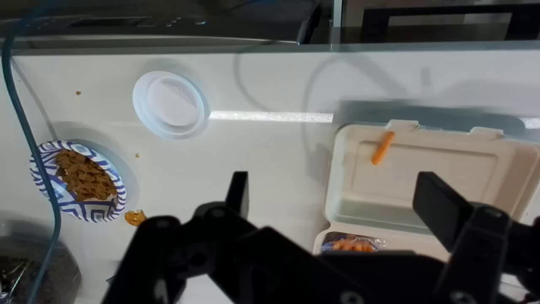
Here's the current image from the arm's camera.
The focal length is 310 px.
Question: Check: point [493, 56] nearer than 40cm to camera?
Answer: yes

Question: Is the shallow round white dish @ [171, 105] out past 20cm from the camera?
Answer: yes

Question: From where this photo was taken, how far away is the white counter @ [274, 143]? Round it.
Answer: about 41cm

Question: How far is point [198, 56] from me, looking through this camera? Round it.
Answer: about 37cm

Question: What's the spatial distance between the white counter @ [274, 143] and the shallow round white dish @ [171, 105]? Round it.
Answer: about 15cm

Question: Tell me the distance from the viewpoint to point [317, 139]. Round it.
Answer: about 40cm

